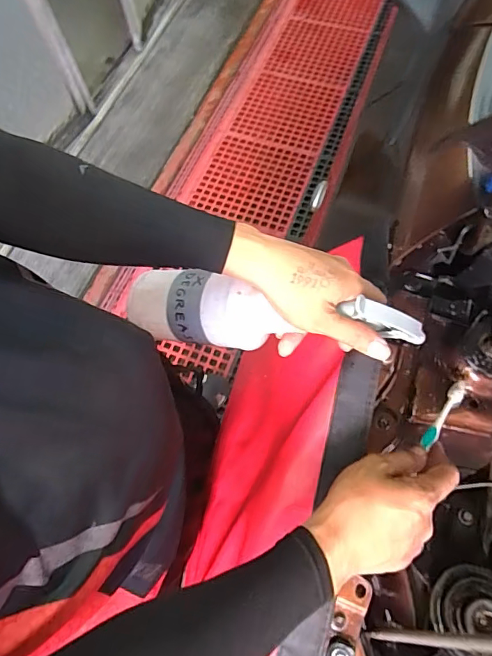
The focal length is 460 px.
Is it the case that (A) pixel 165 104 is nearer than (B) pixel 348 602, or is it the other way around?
(B) pixel 348 602

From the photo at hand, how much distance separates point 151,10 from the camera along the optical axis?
6.369 ft

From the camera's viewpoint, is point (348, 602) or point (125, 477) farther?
point (348, 602)

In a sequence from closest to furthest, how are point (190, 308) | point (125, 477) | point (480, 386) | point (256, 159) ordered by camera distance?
point (125, 477) → point (190, 308) → point (480, 386) → point (256, 159)

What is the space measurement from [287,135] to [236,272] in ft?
4.985

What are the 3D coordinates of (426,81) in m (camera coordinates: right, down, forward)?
(0.260, -0.364, 0.636)

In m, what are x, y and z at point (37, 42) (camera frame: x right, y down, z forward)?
(-0.674, -0.935, 1.397)

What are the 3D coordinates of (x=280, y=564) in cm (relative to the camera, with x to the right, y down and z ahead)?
(2.6, 17.3, 37.6)

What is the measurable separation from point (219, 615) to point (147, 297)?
305mm

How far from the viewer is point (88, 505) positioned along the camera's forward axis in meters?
0.348

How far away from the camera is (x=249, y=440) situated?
0.601 meters

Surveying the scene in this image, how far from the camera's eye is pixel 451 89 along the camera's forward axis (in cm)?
60.6

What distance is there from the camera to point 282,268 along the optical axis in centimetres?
39.1

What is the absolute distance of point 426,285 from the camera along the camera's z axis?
22.41 inches

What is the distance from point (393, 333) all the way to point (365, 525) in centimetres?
16.0

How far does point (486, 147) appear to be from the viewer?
12.69 inches

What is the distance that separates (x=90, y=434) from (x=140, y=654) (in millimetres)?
143

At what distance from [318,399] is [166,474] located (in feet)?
0.550

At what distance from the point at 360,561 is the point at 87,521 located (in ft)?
0.704

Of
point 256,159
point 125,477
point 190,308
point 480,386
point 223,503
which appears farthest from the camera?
point 256,159

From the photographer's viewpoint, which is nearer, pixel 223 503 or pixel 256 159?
pixel 223 503

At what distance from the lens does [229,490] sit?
595mm

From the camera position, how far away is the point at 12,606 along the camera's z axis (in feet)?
1.072
